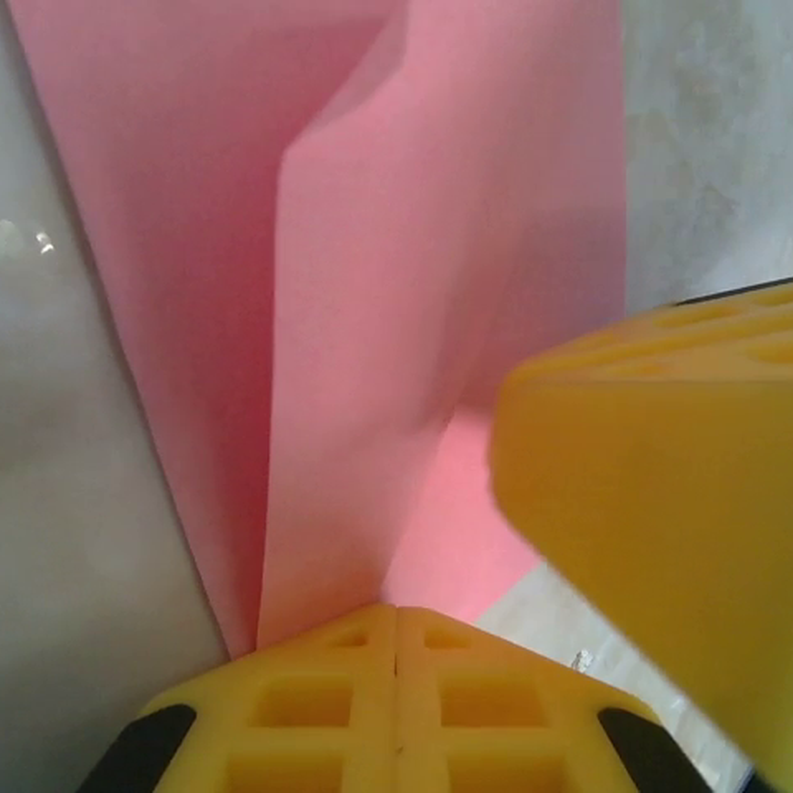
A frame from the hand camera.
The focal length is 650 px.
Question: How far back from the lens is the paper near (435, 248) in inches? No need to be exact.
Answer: 3 inches

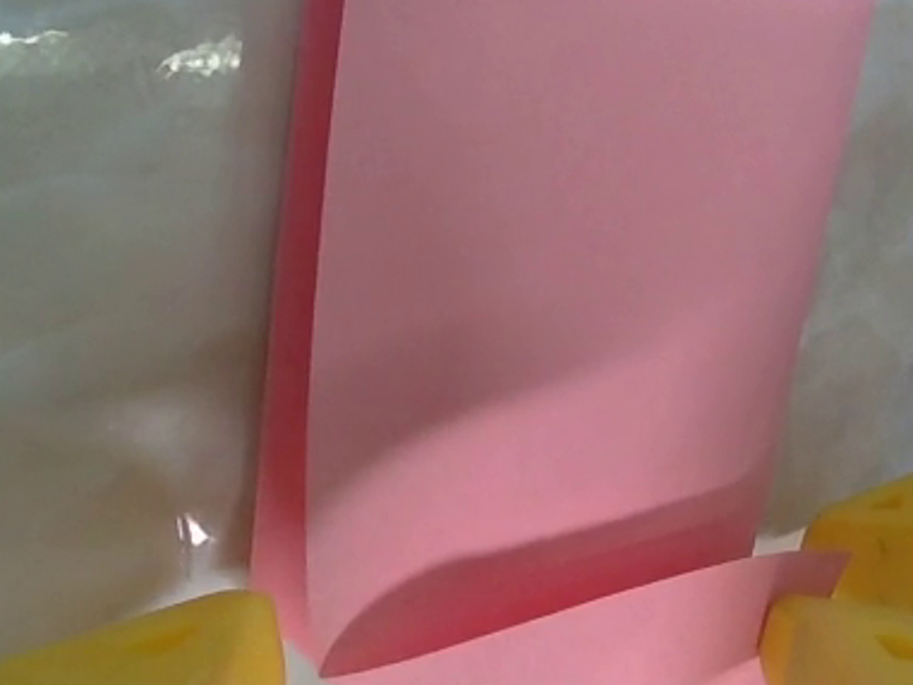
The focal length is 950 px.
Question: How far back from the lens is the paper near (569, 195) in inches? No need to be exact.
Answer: 5 inches

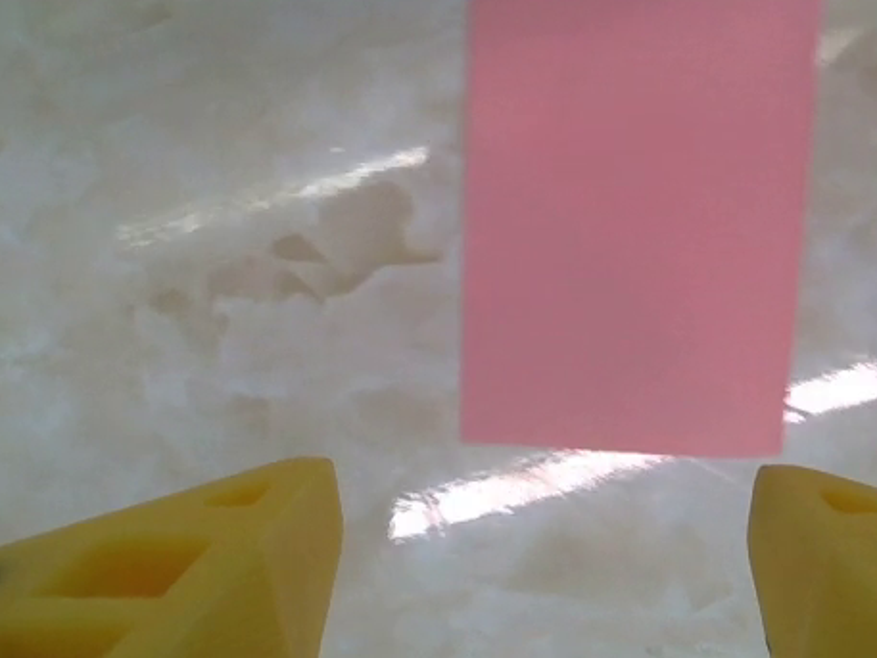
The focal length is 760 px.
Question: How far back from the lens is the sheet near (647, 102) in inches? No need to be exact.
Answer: 8 inches

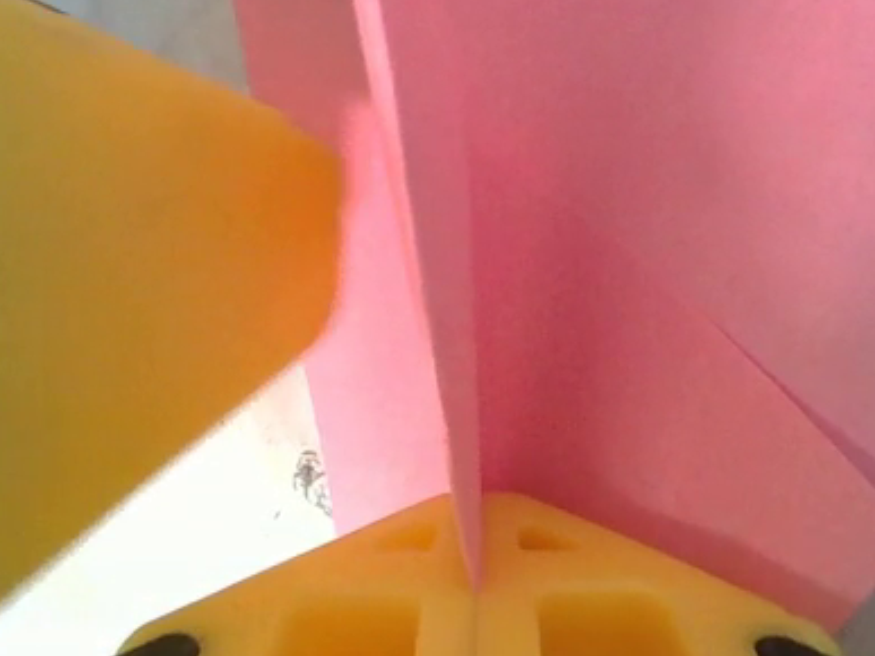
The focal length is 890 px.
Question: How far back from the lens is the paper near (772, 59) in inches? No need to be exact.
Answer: 3 inches

